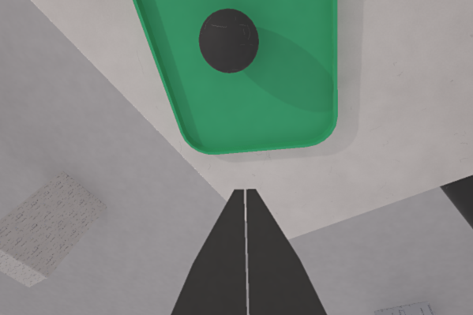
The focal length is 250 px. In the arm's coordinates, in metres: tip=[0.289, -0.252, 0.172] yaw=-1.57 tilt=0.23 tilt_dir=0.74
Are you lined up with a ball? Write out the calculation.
Ball: pixel (228, 40)
Where the gripper would land: (265, 95)
Gap right in the image ≈ -0.021 m
Gap up in the image ≈ 0.048 m
Image right, in the arm's axes = (cos(yaw), sin(yaw)) = (cos(-1.57), sin(-1.57)) = (0.001, -1.000)
Image up, in the arm's axes = (-sin(yaw), cos(yaw)) = (1.000, 0.001)
Move = gap right × image right + gap up × image up = -0.021 × (0.001, -1.000) + 0.048 × (1.000, 0.001) = (0.048, 0.021) m
Goal = tip + move = (0.289, -0.252) + (0.048, 0.021) = (0.337, -0.231) m
Distance to move = √(0.048² + 0.021²) = 0.052 m
Lined up (within 0.02 m)? 0.052 ≥ 0.02, so no
